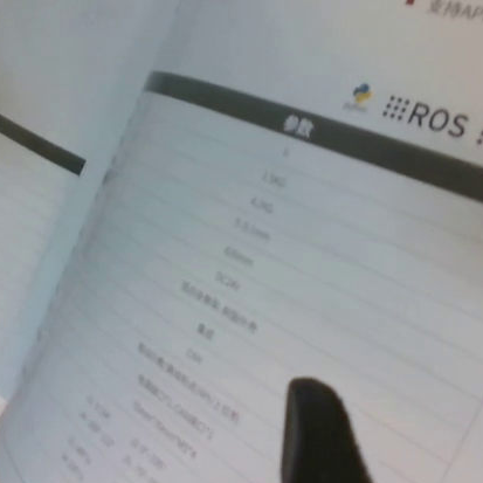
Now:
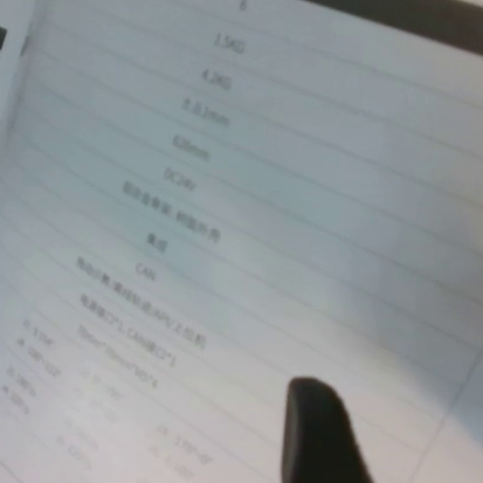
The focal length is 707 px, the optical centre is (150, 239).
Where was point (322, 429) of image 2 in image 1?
on the gripper
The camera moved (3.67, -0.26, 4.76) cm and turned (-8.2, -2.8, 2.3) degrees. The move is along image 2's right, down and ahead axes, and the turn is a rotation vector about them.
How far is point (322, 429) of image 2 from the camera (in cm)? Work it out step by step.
In image 1: it moves with the camera, so can't triangulate
Depth by eye ≈ 9.6 cm
